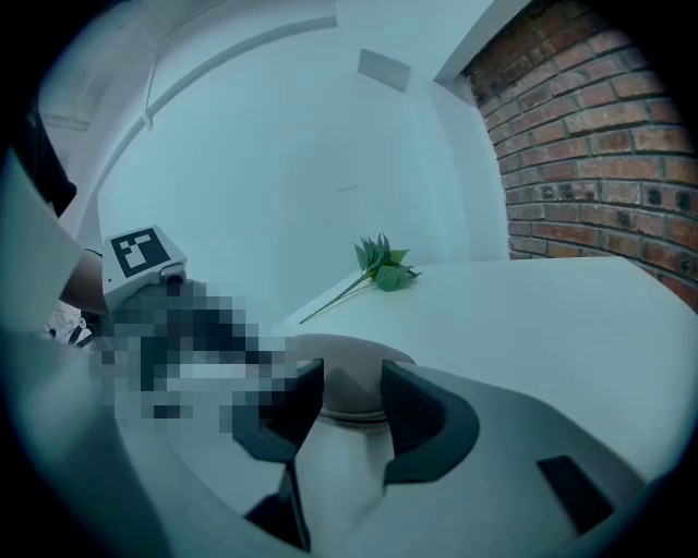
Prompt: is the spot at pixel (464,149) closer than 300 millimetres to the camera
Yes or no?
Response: no

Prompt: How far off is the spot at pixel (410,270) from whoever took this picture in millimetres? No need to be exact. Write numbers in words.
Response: three hundred eighty-nine millimetres

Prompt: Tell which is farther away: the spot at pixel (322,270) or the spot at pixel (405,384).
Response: the spot at pixel (322,270)

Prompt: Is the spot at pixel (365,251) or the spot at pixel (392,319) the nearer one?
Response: the spot at pixel (392,319)

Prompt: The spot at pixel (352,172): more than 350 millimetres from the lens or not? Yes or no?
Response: yes

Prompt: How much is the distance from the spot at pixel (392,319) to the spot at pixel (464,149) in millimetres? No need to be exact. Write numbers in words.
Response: six hundred forty-nine millimetres

